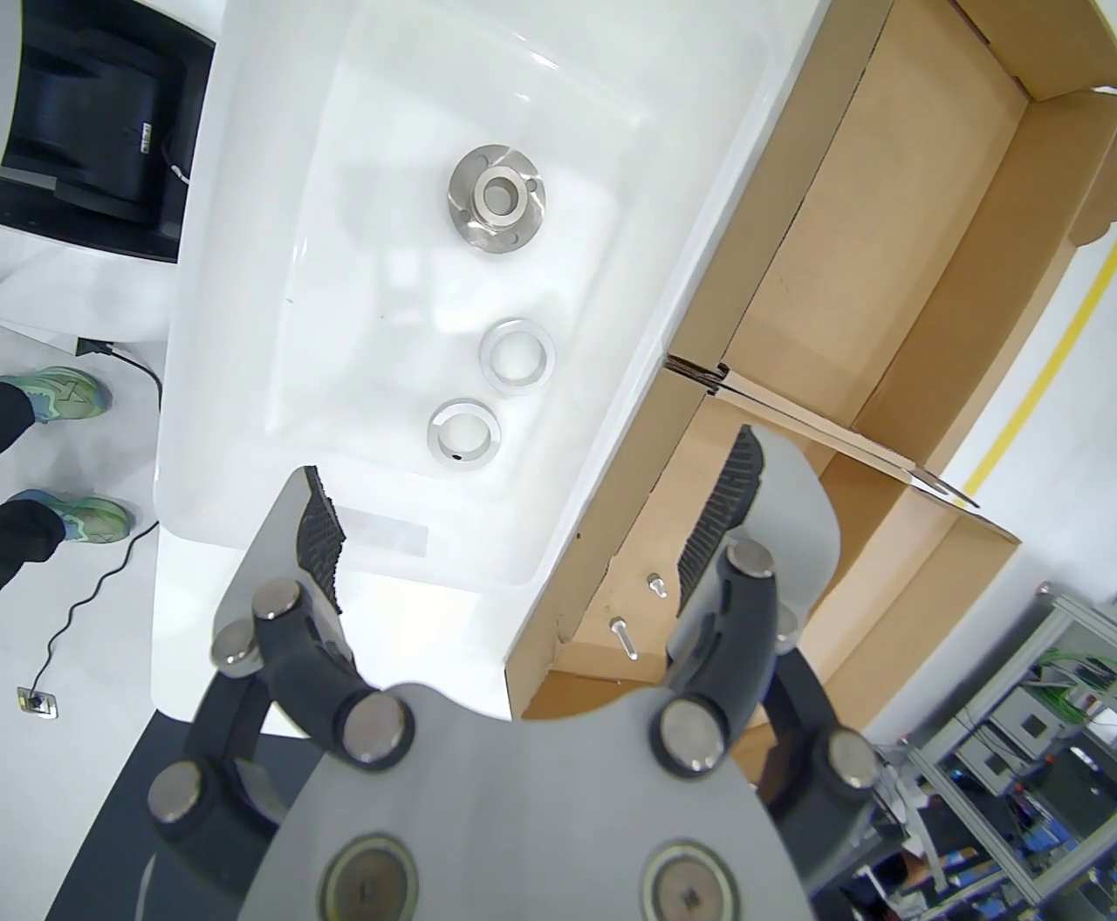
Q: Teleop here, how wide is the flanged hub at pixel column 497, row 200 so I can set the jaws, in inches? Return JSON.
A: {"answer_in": 2.2}
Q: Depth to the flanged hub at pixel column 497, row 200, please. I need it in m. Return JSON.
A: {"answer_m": 0.227}
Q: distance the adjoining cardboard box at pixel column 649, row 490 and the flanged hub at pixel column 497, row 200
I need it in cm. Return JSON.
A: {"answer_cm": 19.4}
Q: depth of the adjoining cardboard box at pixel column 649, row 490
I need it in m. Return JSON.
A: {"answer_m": 0.270}
